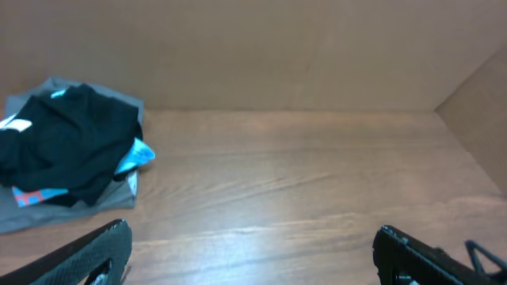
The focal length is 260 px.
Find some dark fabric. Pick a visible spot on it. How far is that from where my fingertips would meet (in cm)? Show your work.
Where the fingertips would meet: at (252, 234), depth ≈ 9.5 cm
Dark fabric: at (64, 154), depth ≈ 46.1 cm
Forward = object depth − fingertip depth = 46.1 − 9.5 = 36.6 cm
Right of the fingertips ≈ -34.3 cm
Down from the fingertips ≈ -1.3 cm
Total distance = √(forward² + right² + down²) = √(36.6² + (-34.3)² + (-1.3)²) = 50.2 cm
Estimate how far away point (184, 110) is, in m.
0.775
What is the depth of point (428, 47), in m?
0.772
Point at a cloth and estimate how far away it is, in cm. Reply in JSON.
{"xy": [43, 214], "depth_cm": 48.8}
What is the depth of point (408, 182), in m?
0.796
